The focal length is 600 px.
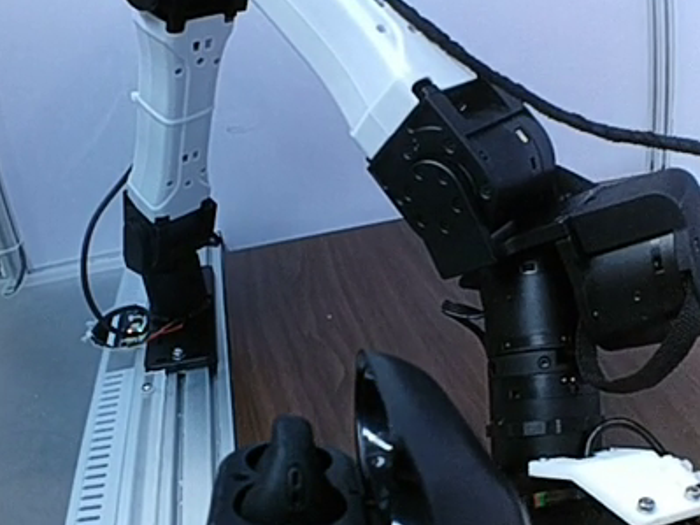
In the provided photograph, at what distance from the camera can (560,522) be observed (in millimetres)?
232

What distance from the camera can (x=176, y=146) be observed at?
45.1 centimetres

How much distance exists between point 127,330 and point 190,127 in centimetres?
25.1

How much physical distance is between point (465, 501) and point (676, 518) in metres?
0.17

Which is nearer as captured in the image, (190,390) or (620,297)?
(620,297)

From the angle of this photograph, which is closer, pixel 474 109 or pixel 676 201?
pixel 676 201

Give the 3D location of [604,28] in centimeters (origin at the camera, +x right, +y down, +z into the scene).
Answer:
(39.6, -35.2, 81.1)

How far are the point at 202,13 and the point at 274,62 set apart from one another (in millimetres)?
359

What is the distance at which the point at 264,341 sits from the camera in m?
0.56

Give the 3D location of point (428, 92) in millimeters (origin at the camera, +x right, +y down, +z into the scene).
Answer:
(36, -75, 255)

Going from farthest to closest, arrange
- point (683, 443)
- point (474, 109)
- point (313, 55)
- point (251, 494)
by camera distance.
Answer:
point (683, 443) → point (313, 55) → point (474, 109) → point (251, 494)

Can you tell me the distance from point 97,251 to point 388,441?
760 mm

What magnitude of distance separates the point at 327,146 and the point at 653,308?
610 mm

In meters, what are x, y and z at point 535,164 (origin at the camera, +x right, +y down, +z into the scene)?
(0.087, -0.045, 0.267)

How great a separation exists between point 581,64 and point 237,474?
0.89m

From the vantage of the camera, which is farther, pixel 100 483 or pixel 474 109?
pixel 100 483

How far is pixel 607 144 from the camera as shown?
87.9cm

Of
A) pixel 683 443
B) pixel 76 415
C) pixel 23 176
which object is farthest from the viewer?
pixel 23 176

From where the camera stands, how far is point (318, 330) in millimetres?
569

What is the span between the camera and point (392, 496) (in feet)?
0.24

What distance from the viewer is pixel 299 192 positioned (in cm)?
79.9

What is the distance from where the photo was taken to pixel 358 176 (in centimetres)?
81.1

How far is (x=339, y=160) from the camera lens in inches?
31.25
